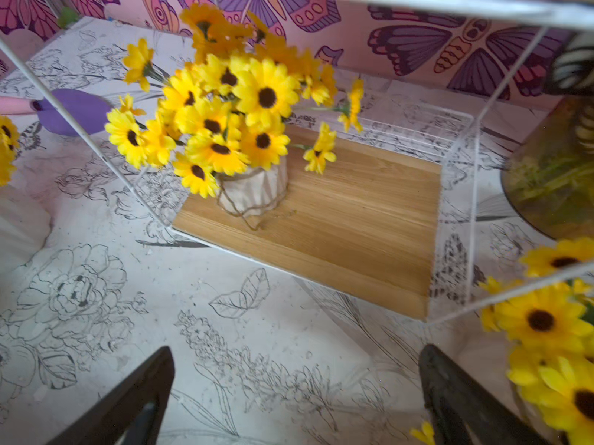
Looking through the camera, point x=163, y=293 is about 26.8 centimetres away.
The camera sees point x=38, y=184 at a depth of 33.0 centimetres.
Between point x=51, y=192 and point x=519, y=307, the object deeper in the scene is point x=51, y=192.
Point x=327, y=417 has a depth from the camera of 22.2 centimetres.
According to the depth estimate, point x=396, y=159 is 34.1 centimetres from the camera.
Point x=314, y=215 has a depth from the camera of 29.8 centimetres.
